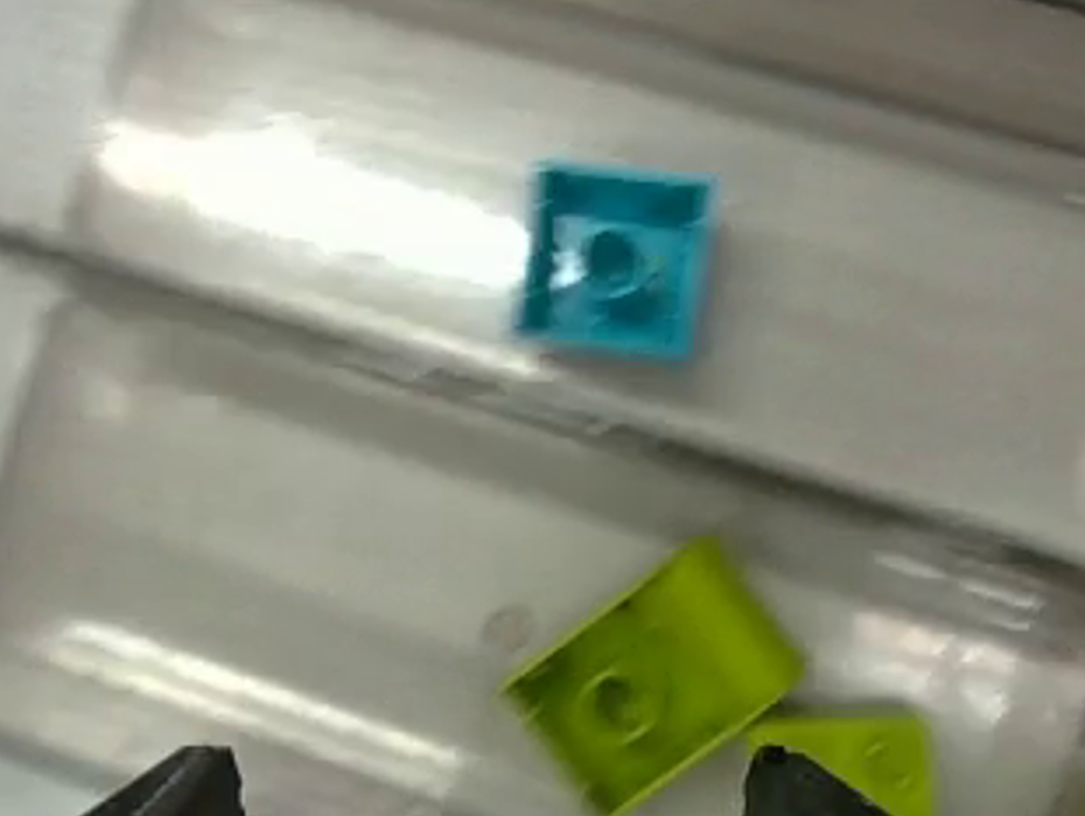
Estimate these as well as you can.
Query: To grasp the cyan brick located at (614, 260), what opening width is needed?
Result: 3.2 cm
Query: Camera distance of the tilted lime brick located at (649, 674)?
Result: 24.6 cm
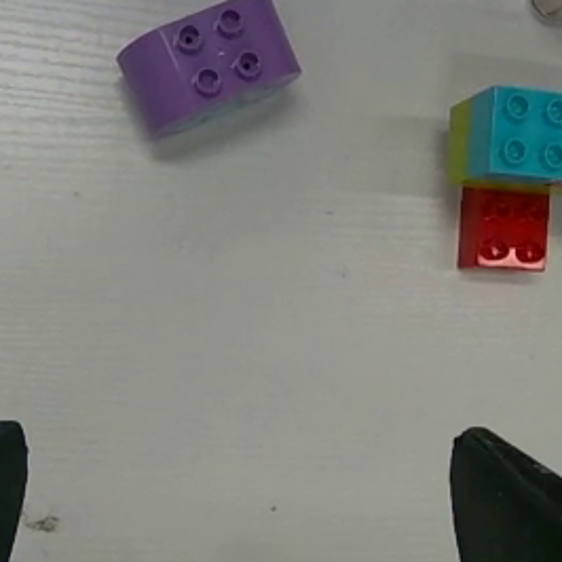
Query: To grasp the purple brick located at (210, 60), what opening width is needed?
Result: 3.4 cm
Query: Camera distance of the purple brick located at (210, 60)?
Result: 29.0 cm
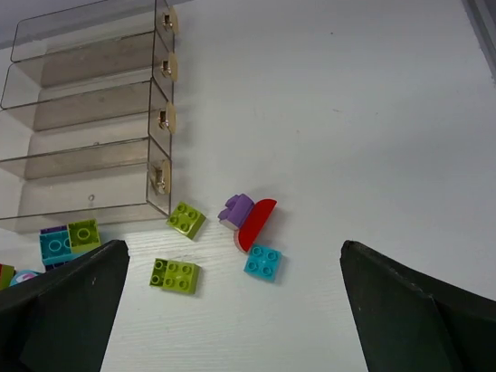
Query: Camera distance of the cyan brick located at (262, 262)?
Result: 37.4 cm
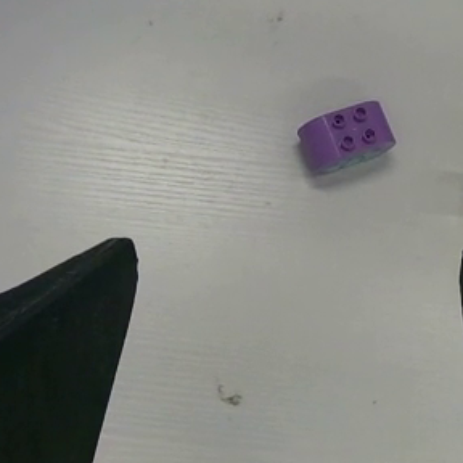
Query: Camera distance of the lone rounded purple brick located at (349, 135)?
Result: 41.5 cm
